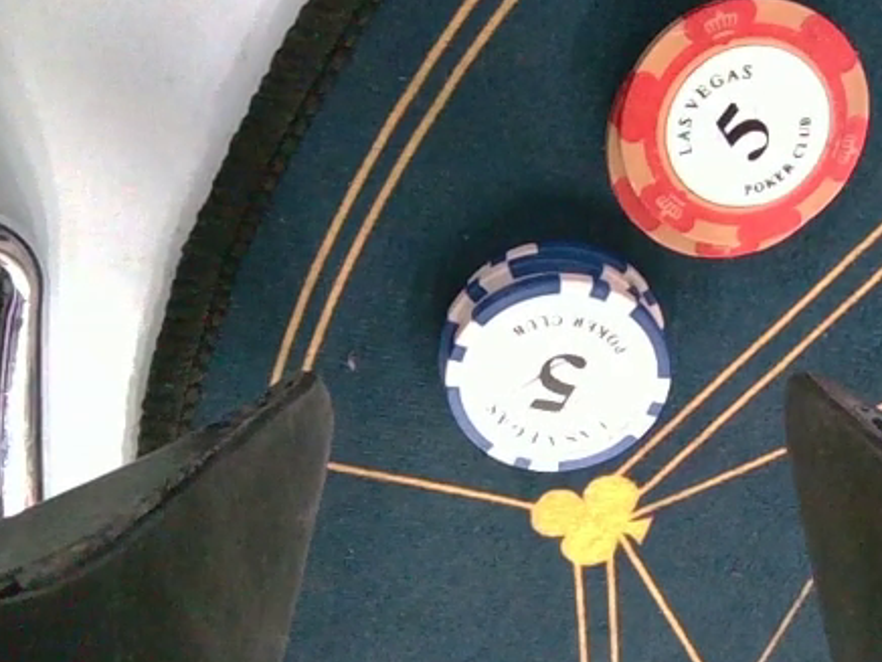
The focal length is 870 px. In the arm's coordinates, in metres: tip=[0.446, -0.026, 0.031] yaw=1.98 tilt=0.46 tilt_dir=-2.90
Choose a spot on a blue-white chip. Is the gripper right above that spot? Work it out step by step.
Blue-white chip: pixel (555, 359)
Going straight down, the gripper lands at: (548, 374)
Error right in the image ≈ 0.002 m
Error up in the image ≈ 0.004 m
Image right, in the arm's axes = (cos(yaw), sin(yaw)) = (cos(1.98), sin(1.98)) = (-0.398, 0.917)
Image up, in the arm's axes = (-sin(yaw), cos(yaw)) = (-0.917, -0.398)
Move = error right × image right + error up × image up = 0.002 × (-0.398, 0.917) + 0.004 × (-0.917, -0.398) = (-0.004, 0.000) m
New position = tip + move = (0.446, -0.026) + (-0.004, 0.000) = (0.442, -0.026) m
Distance to move = √((-0.004)² + 0.000²) = 0.004 m
Lined up (within 0.02 m)? 0.004 < 0.02, so yes
